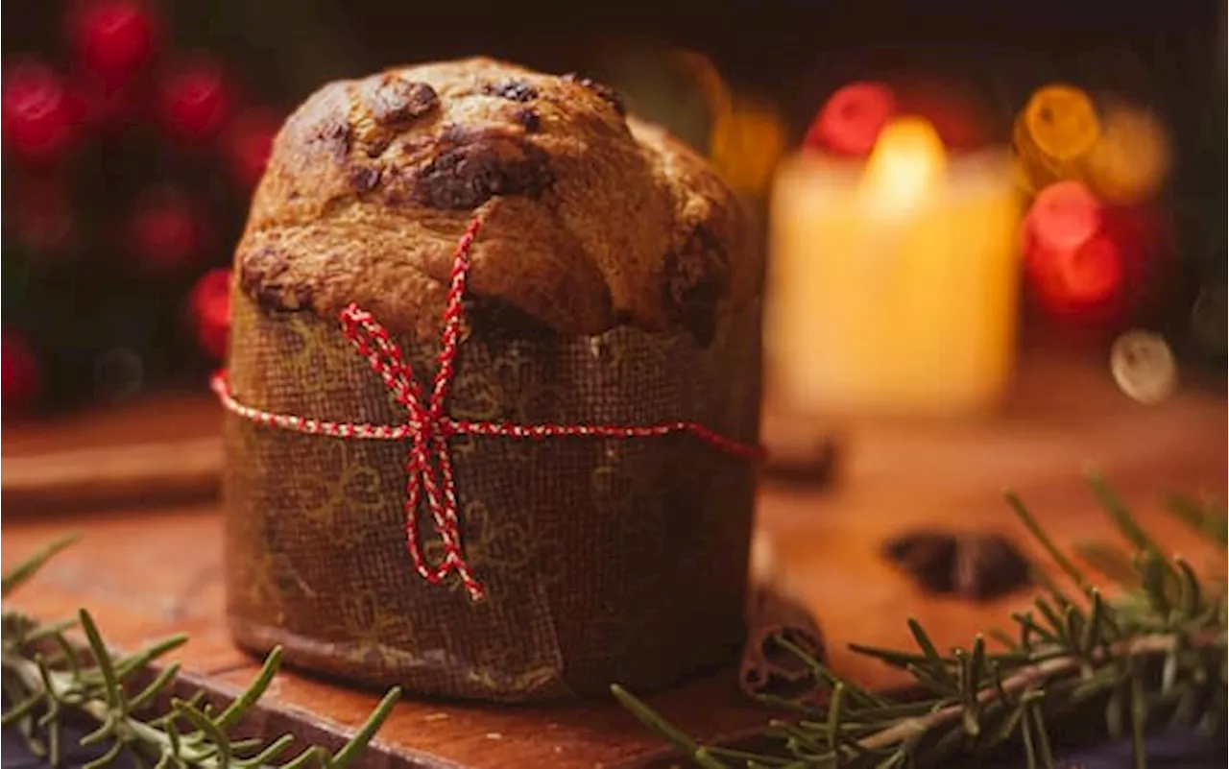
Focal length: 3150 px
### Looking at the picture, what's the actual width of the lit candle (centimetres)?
7.3

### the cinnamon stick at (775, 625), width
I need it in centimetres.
1.4

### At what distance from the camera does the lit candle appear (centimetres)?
91.3

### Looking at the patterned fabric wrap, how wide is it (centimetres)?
9.7

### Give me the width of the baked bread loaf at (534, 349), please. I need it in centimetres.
9.7

